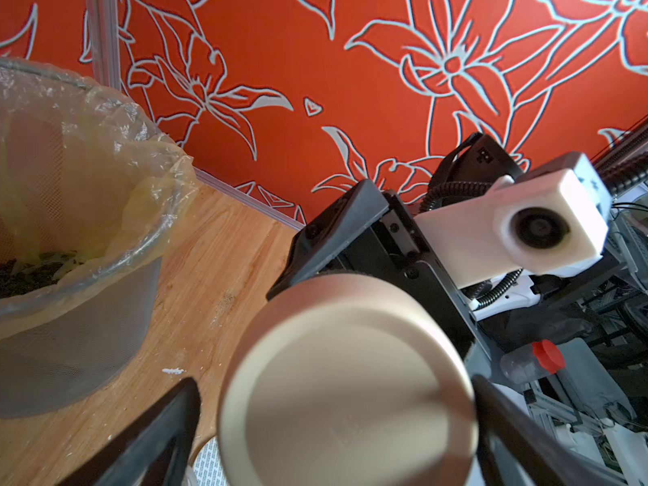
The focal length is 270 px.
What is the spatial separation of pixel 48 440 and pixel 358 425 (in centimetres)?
44.3

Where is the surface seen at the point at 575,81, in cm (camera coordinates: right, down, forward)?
(45.0, -27.1, 46.9)

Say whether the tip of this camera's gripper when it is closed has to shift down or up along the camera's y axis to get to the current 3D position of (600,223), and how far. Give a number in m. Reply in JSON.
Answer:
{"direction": "up", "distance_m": 0.056}

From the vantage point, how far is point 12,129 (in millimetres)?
281

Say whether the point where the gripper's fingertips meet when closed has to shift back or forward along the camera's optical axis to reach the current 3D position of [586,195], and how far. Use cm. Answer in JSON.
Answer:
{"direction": "forward", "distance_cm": 2.9}

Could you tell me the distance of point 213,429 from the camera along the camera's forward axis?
40.0cm

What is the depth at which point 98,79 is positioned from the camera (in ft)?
2.014

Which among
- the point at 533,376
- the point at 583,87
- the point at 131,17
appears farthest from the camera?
the point at 533,376

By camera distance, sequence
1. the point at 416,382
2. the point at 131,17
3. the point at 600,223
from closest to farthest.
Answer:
the point at 416,382 → the point at 600,223 → the point at 131,17

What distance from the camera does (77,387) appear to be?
1.110ft

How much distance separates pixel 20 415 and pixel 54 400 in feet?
0.114

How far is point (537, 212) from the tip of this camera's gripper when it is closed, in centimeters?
12.4

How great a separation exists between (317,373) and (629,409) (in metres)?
1.612

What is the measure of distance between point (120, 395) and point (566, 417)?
1.007m

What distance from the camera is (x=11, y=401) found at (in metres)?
0.289

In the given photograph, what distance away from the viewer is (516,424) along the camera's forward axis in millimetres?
71

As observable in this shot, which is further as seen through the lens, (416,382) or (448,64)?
(448,64)

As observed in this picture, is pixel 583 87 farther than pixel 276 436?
Yes

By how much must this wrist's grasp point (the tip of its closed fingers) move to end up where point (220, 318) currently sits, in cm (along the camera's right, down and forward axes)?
(-18.6, 7.9, 39.8)

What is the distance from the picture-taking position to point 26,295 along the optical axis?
16.6 cm

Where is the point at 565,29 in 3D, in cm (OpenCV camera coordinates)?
(39.8, -32.8, 42.8)

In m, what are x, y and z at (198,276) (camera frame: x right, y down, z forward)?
(-0.237, 0.059, 0.523)

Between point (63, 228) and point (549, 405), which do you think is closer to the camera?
point (63, 228)

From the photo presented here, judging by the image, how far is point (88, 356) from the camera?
303mm

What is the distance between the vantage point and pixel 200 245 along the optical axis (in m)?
0.565

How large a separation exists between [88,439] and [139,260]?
285mm

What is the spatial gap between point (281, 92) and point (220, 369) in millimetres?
519
